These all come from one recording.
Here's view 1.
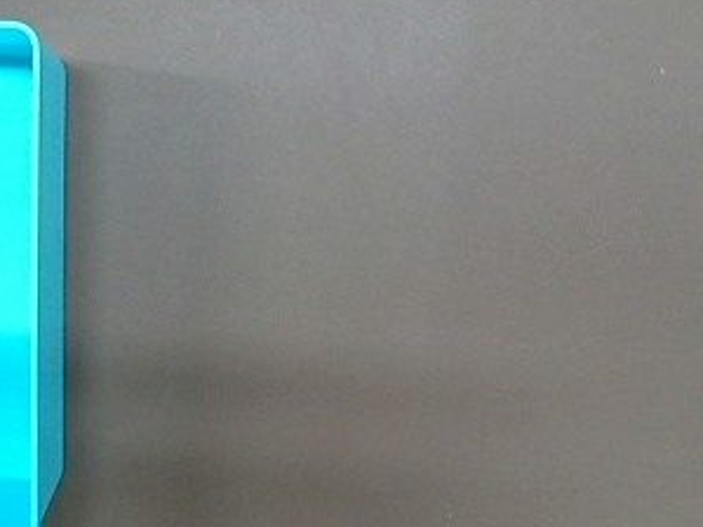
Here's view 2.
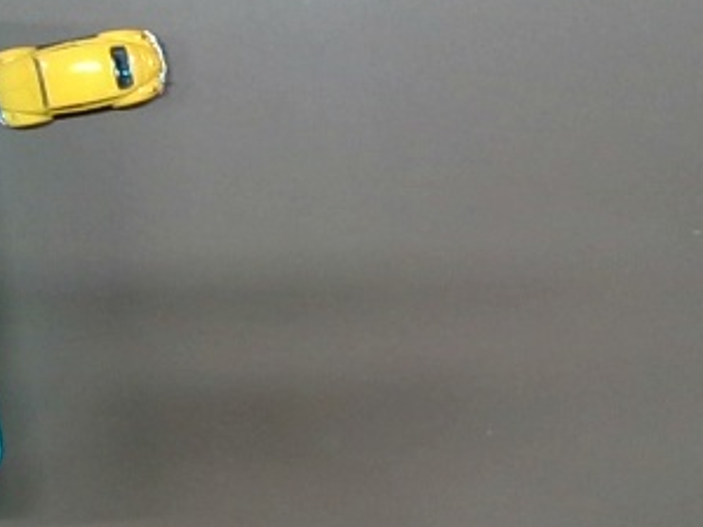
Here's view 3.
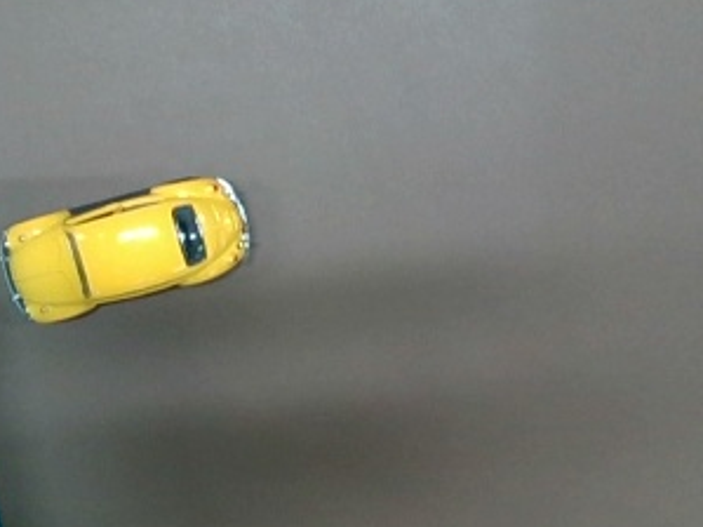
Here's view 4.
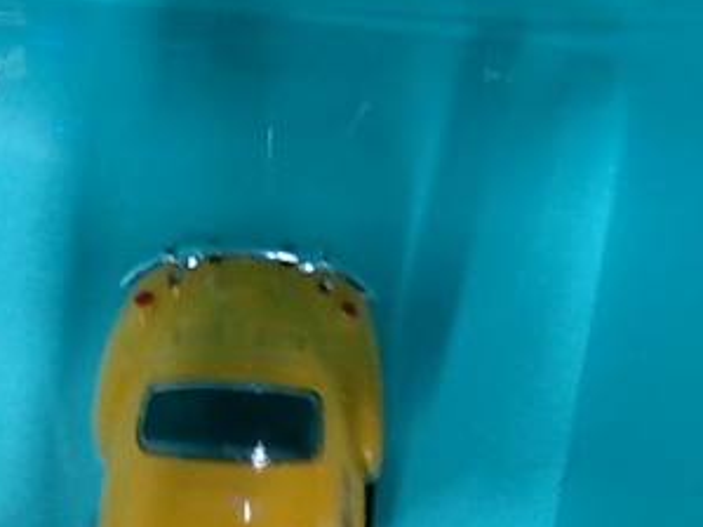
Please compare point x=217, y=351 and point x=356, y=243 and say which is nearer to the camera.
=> point x=217, y=351
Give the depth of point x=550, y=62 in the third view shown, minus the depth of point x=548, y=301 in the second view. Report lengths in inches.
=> -8.1 inches
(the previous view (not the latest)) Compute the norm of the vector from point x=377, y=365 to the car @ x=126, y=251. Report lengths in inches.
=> 5.0 inches
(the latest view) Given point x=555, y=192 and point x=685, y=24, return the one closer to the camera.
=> point x=685, y=24
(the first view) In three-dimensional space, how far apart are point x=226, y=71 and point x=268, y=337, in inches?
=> 7.4 inches
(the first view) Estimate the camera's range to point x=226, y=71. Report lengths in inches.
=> 24.3 inches
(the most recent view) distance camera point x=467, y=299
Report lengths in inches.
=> 7.2 inches
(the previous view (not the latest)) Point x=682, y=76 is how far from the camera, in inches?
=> 16.4 inches
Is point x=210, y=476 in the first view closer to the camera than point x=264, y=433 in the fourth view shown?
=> nope
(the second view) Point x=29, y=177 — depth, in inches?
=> 22.7 inches
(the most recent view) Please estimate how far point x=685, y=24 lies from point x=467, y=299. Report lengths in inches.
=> 2.5 inches
